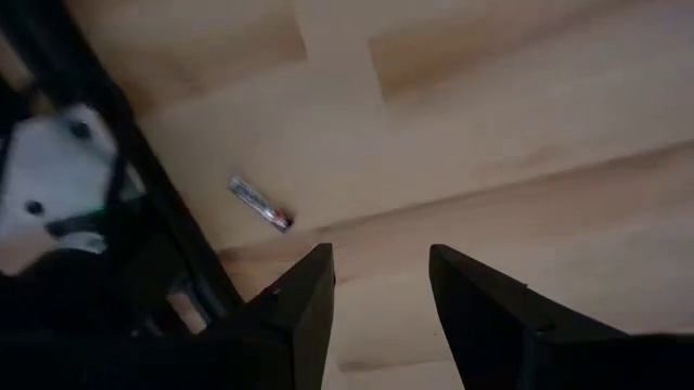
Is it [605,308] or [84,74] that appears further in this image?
[605,308]

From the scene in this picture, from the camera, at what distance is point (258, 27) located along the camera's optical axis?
0.530 ft

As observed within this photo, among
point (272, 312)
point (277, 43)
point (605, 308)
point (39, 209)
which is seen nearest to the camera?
point (272, 312)

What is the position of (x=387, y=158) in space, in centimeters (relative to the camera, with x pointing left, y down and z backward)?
(-2.1, -2.1, -19.0)

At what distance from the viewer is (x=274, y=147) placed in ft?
0.625

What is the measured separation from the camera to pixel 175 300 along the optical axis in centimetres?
23.8

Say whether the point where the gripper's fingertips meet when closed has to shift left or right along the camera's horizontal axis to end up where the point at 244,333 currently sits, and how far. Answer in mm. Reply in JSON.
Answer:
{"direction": "left", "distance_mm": 27}

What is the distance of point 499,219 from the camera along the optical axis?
8.04 inches

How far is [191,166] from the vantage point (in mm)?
198

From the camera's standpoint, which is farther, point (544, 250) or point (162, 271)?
point (544, 250)

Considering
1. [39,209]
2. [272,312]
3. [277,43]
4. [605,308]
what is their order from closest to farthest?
1. [272,312]
2. [277,43]
3. [39,209]
4. [605,308]

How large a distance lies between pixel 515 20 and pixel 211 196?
181 millimetres

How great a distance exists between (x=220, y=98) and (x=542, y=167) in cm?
17.3

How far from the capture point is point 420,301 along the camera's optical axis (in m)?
0.239

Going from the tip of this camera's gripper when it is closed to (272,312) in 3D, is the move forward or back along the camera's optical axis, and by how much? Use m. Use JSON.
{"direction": "back", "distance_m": 0.045}

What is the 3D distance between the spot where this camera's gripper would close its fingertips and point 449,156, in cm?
9.8

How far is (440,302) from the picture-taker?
0.097 m

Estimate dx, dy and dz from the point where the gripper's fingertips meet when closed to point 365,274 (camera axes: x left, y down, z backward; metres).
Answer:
(-0.001, 0.031, -0.120)

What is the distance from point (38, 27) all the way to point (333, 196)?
6.17 inches

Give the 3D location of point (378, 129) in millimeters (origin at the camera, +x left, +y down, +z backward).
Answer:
(-15, -36, -182)

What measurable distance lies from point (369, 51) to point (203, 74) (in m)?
0.082

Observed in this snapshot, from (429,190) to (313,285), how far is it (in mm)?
135

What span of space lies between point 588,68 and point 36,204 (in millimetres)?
285

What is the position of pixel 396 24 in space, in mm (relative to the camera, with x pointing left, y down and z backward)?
(-21, -79, -158)

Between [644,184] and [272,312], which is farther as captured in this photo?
[644,184]

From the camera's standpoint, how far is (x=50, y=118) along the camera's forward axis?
0.546ft

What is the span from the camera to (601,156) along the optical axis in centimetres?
18.2
